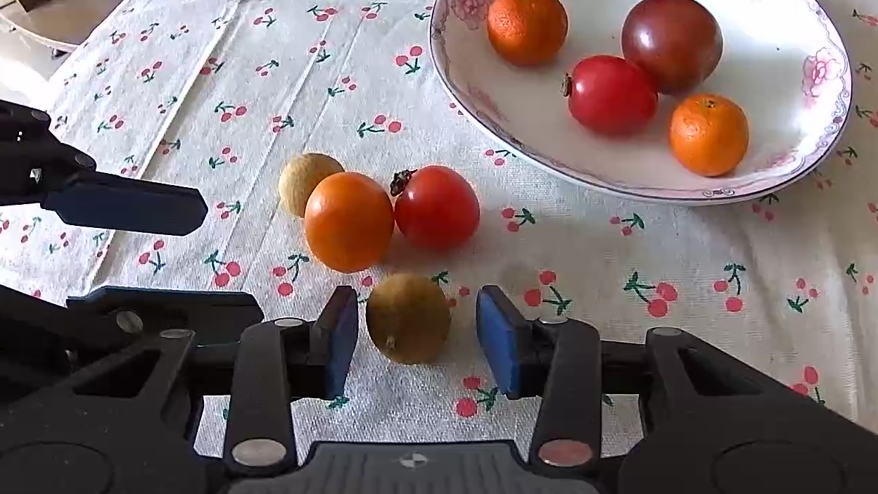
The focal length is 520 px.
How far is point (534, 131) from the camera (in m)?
0.191
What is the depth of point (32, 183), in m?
0.124
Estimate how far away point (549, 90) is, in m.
0.206
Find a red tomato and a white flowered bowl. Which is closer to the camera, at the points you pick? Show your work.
Red tomato: at (437, 207), depth ≈ 16.7 cm
White flowered bowl: at (787, 15), depth ≈ 18.8 cm
Comparison: 16.7 < 18.8
Answer: red tomato
